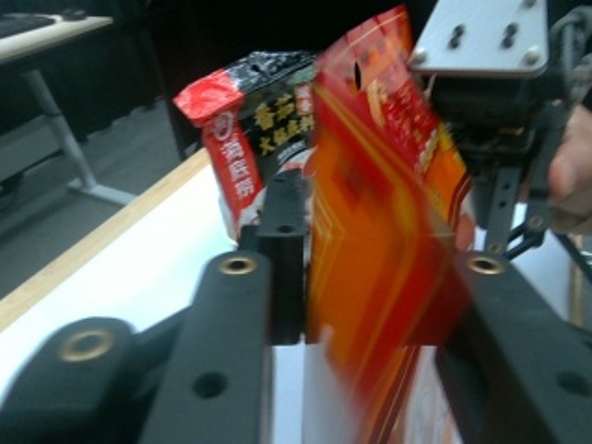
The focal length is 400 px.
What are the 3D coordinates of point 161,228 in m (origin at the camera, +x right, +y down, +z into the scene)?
(-0.175, 0.009, 0.533)

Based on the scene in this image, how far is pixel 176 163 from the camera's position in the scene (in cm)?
201.5

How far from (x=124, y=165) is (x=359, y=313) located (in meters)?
2.202

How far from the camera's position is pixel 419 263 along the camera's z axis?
6.7cm

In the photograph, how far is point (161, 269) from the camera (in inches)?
18.57

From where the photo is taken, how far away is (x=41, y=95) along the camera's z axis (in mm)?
1588

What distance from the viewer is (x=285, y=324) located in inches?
3.66

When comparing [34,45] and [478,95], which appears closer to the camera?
[478,95]

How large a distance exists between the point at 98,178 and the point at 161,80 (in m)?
0.782

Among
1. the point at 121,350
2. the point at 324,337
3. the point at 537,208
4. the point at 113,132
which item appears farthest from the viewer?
the point at 113,132

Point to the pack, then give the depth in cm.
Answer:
(252, 119), 38.0 cm

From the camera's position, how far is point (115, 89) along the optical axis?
2.410 m

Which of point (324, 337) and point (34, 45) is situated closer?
point (324, 337)

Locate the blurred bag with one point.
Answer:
[382, 230]

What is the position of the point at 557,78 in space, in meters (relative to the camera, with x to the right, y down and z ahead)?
(0.127, -0.070, 0.189)

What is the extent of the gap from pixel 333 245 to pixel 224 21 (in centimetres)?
150.4

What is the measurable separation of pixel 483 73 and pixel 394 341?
151 mm

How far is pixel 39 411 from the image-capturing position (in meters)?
0.050

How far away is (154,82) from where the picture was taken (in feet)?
8.601
